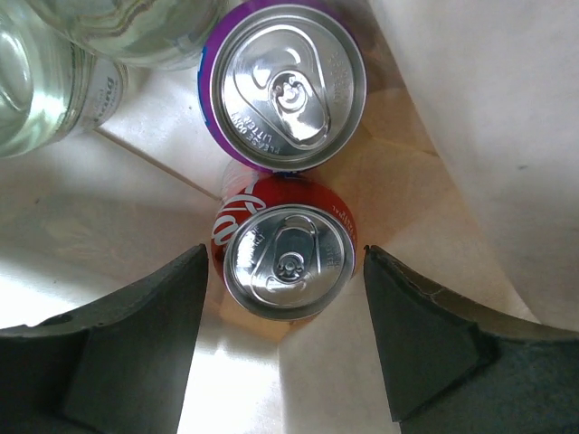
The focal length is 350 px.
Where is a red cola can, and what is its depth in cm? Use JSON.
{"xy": [284, 235], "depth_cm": 14.0}
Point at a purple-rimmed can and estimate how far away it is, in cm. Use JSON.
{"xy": [282, 72], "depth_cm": 11.7}
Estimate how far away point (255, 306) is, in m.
0.148
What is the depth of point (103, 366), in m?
0.065
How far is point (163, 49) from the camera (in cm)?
11.6
